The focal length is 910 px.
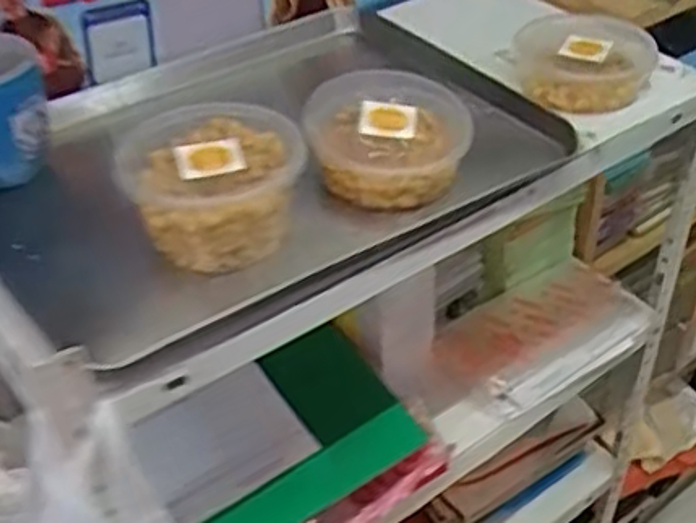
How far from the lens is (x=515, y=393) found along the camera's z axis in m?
0.85

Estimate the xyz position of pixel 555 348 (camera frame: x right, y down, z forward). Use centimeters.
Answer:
(20.6, 8.6, 89.7)

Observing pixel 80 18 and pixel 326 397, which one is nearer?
pixel 80 18

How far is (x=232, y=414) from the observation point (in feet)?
2.37

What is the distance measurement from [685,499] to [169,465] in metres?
1.28

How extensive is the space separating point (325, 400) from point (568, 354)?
0.796ft

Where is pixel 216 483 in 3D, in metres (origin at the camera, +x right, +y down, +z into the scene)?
(-0.102, 0.173, 0.719)

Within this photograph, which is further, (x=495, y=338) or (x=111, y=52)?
(x=495, y=338)

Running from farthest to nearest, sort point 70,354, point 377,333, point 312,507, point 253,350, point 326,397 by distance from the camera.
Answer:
point 326,397
point 377,333
point 312,507
point 253,350
point 70,354

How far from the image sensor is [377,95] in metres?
0.67

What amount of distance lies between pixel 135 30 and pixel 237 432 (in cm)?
33.0

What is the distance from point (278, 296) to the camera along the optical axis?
554 mm

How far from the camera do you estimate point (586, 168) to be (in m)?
0.69

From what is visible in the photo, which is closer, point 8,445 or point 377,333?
point 8,445

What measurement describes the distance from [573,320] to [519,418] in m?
0.14

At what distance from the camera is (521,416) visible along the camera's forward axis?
843 mm

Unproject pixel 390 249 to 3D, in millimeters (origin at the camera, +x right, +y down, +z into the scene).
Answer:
(27, -8, 591)

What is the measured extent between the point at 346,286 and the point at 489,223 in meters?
0.13

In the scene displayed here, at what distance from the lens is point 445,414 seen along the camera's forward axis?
2.761ft

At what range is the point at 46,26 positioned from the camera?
694mm

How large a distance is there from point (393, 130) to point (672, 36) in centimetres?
50.3

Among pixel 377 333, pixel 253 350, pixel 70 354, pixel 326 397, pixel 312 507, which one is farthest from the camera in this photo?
pixel 326 397

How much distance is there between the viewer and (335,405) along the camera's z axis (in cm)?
89.4
